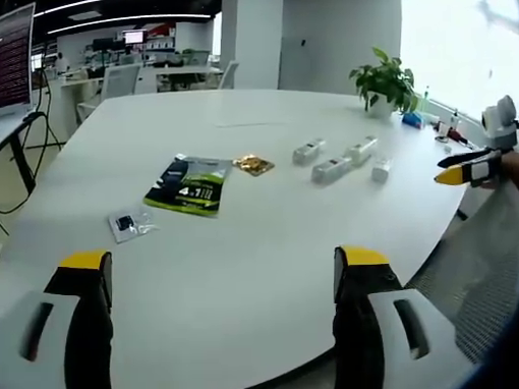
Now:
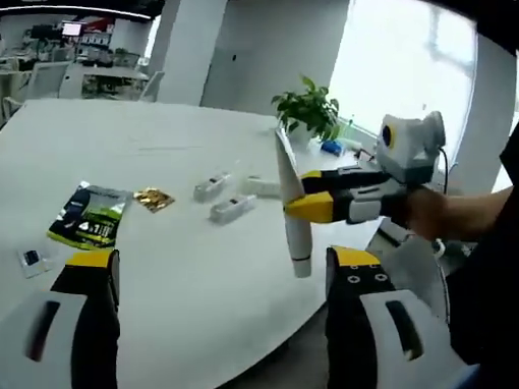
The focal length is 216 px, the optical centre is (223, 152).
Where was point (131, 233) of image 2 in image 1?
[235, 196]
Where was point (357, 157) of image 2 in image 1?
[437, 129]
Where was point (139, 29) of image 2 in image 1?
[202, 28]
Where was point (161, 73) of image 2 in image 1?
[235, 64]
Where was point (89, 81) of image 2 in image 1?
[161, 83]
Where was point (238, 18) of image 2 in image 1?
[297, 4]
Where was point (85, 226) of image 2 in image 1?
[186, 191]
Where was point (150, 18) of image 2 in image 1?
[210, 17]
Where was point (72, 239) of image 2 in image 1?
[172, 204]
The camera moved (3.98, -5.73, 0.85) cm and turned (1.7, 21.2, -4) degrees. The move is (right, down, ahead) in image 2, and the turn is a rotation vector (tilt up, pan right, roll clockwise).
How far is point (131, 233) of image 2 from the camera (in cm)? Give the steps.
In image 1: (235, 196)
Lens distortion: too large to triangulate
Depth ≈ 31.2 cm
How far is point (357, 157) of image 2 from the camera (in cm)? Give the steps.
In image 1: (437, 129)
Lens distortion: too large to triangulate
Depth ≈ 132.9 cm
